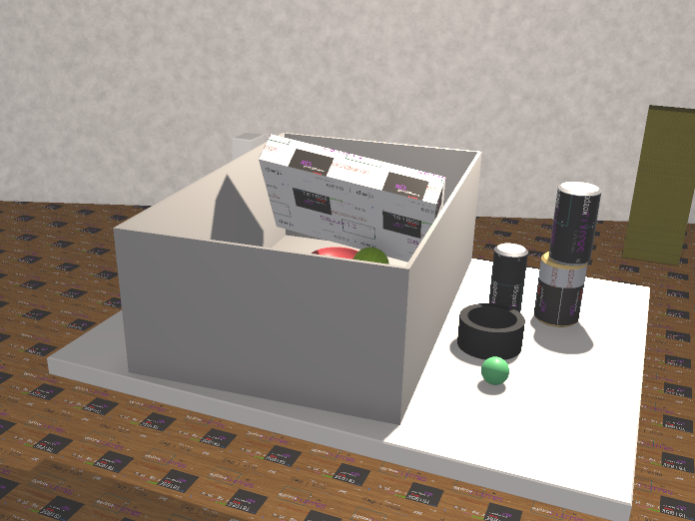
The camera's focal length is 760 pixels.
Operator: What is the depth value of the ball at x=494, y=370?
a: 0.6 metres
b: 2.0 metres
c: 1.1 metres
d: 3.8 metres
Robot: c
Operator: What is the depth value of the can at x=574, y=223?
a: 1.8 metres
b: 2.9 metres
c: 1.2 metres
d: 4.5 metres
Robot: c
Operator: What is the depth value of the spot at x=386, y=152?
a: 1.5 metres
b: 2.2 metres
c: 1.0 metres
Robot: a
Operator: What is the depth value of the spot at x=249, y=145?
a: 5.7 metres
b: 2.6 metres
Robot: b
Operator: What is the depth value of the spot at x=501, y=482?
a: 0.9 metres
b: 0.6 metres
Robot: a
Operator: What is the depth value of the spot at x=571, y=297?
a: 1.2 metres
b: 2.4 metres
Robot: a
